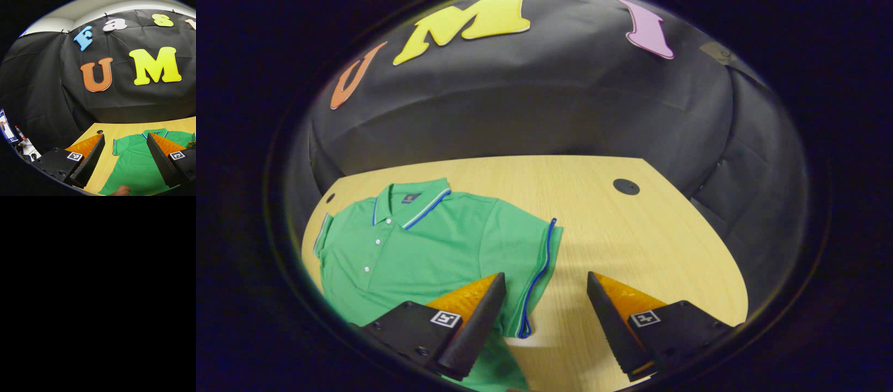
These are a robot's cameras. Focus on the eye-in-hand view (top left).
Of the shirt at (141, 158) and pixel (73, 86), the shallower in depth is the shirt at (141, 158).
Of pixel (125, 70) and pixel (78, 85), the shallower in depth is pixel (125, 70).
Of pixel (70, 52) and pixel (87, 134), the shallower in depth is pixel (87, 134).
Of pixel (104, 99) and pixel (156, 66), the shallower in depth is pixel (156, 66).
Measured point to point, the shirt at (141, 158) and pixel (78, 85) are 76.5 centimetres apart.
Measured point to point, pixel (87, 134) and pixel (70, 52) are 89.0 centimetres apart.
The segment joining pixel (73, 86) and pixel (104, 99) has a length of 33.3 centimetres.
